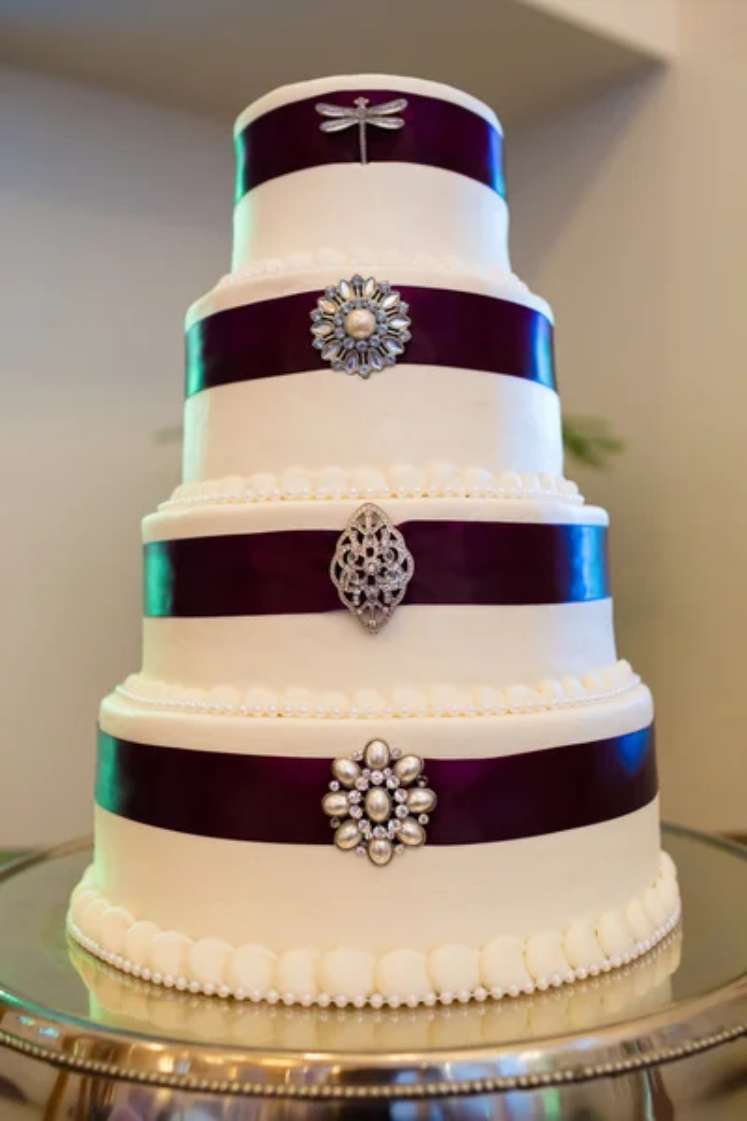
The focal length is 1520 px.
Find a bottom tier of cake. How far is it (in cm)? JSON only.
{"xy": [372, 970], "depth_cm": 79.5}
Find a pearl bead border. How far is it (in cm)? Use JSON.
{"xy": [404, 1009], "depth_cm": 78.4}
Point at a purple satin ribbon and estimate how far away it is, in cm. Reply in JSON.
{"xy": [303, 785], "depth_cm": 81.7}
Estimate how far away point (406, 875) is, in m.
0.81
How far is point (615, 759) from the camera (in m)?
0.87
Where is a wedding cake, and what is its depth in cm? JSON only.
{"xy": [376, 606], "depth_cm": 83.2}
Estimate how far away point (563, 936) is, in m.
0.83
